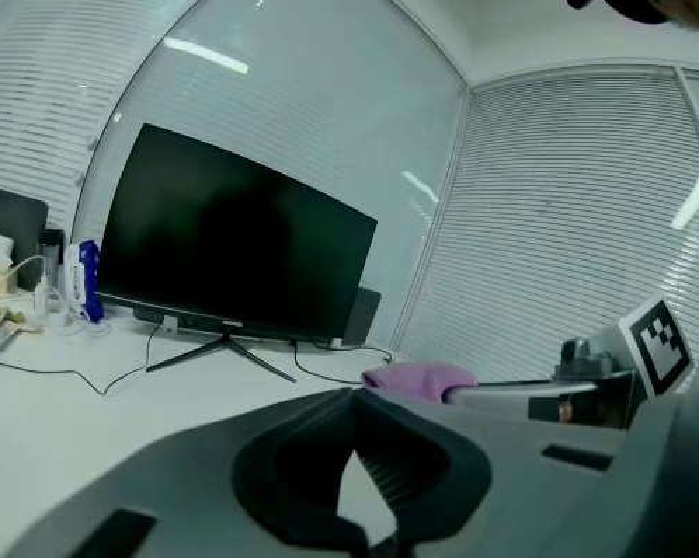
The range from the camera to the spot at pixel <389, 124> is 76.0 cm.
The 3D distance between the monitor at <236, 240> and the spot at pixel <215, 135> comes to 34.2 cm.
Of the spot at pixel <435, 318> and the spot at pixel <230, 181>, the shallower in depth is the spot at pixel <230, 181>.
The estimated distance from the spot at pixel <369, 159> to the spot at pixel <274, 365> is 77.4 cm.
The distance from the camera to the monitor at <236, 240> comes out to 42.3 cm.
The spot at pixel <230, 181> and the spot at pixel <473, 215> are 97.1 cm apart.
